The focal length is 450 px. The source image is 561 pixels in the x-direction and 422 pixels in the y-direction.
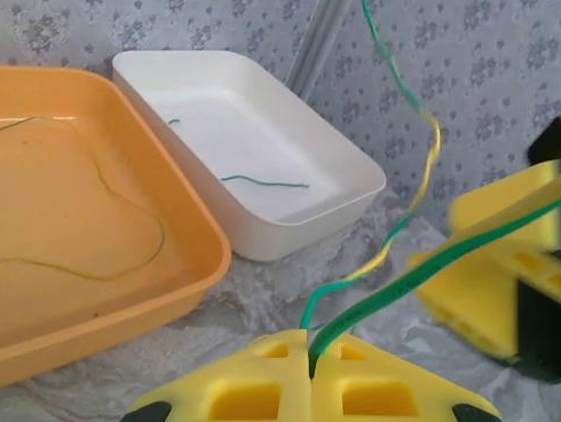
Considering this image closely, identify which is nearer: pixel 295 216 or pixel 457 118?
pixel 295 216

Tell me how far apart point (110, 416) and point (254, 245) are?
210 millimetres

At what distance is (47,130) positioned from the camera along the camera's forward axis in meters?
0.55

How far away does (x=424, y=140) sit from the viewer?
2.521ft

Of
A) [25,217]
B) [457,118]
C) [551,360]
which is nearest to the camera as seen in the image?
[551,360]

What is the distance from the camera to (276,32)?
0.79 m

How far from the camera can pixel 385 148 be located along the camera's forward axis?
32.56 inches

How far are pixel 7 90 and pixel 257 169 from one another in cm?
31.8

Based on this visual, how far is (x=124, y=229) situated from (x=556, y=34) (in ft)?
2.03

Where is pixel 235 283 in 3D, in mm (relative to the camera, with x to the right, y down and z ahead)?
(-48, 78, 492)

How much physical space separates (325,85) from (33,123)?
535mm

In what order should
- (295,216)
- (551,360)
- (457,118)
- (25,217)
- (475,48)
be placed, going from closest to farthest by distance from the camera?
(551,360), (25,217), (295,216), (475,48), (457,118)

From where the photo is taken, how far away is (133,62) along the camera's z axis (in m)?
0.62

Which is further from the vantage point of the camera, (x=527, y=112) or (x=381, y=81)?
(x=381, y=81)

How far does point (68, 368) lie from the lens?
1.213 feet

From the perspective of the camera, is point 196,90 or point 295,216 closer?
point 295,216

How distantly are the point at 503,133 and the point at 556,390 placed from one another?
0.36 metres

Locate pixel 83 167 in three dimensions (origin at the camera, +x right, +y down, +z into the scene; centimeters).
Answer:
(-22.9, -5.0, 53.0)

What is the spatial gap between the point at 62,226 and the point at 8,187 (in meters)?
0.07

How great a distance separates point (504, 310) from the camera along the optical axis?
0.21m

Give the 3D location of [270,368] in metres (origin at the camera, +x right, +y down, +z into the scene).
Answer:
(-0.002, 0.026, 0.075)

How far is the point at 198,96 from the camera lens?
0.73m

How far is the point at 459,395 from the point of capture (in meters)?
0.07
